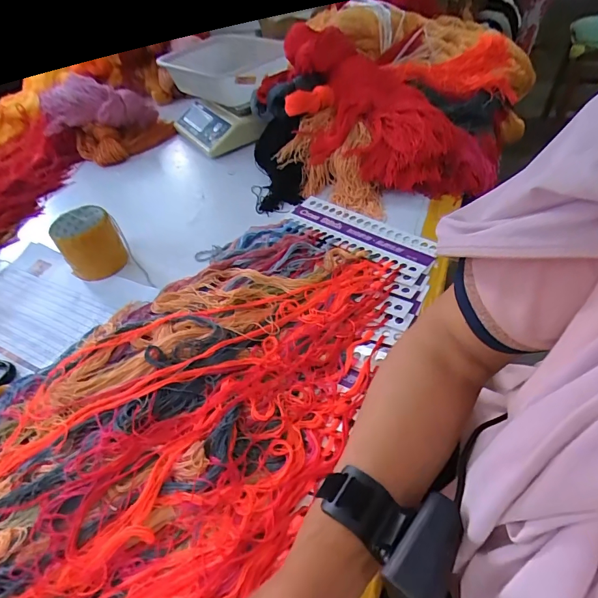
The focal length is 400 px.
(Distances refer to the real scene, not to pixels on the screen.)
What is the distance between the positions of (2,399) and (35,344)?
0.095 metres

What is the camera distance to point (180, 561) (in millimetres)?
321

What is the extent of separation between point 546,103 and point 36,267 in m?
2.531

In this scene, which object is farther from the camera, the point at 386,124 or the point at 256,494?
the point at 386,124

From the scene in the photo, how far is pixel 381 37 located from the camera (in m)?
0.723

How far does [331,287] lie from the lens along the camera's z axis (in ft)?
1.650

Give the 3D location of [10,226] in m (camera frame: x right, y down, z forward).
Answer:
(-0.562, -0.141, 0.769)

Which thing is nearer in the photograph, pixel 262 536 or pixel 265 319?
pixel 262 536

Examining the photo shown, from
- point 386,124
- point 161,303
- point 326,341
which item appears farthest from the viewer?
point 386,124

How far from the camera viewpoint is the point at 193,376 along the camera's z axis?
0.424m

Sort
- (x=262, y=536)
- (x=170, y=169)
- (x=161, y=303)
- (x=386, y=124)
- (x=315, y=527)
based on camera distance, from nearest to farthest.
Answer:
(x=315, y=527) → (x=262, y=536) → (x=161, y=303) → (x=386, y=124) → (x=170, y=169)

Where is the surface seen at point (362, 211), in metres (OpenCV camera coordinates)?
(0.101, -0.139, 0.626)

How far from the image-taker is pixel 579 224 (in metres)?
0.189

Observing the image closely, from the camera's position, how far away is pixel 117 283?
601 millimetres

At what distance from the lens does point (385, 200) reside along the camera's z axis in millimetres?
652

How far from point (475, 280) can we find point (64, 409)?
1.360 ft

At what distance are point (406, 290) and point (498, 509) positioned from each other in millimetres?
312

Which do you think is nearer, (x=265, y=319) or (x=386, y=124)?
(x=265, y=319)

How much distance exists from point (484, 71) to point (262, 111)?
44.9 cm

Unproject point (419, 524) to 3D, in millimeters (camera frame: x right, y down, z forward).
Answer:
(79, 147, 259)

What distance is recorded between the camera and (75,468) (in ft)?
1.192

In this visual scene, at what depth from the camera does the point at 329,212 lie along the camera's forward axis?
0.639 m

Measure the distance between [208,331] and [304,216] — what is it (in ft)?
0.900
